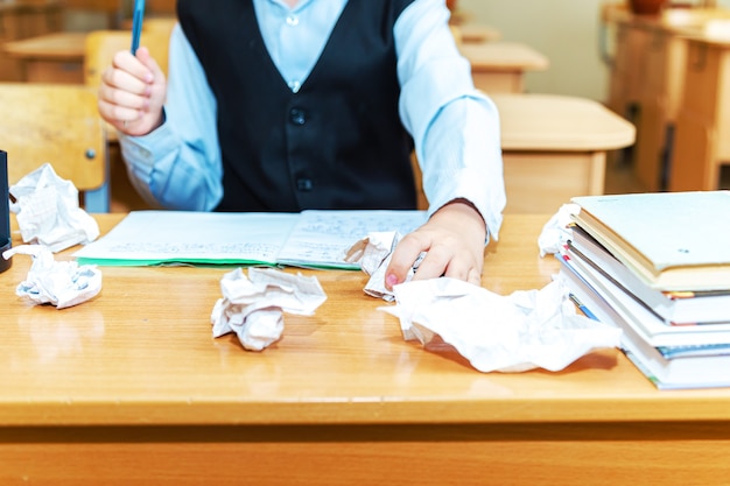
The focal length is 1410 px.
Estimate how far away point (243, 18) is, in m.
1.623
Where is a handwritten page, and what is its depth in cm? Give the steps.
Position in the image: (241, 238)
Endpoints: (74, 255), (423, 220)
Apparent size = √((423 − 74)² + (255 − 220)²) = 351 px
Actual size ≈ 33.3 cm
Depth = focal length × actual size ÷ apparent size = 1410 × 33.3 ÷ 351 = 133.8 cm
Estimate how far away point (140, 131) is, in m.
1.548
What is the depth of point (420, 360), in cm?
106.8
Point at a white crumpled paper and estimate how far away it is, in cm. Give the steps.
Position in the image: (499, 324)
Endpoints: (380, 308), (618, 343)
Apparent size = √((618 − 380)² + (343 − 308)²) = 241 px
Actual size ≈ 18.4 cm
Depth = focal length × actual size ÷ apparent size = 1410 × 18.4 ÷ 241 = 107.7 cm
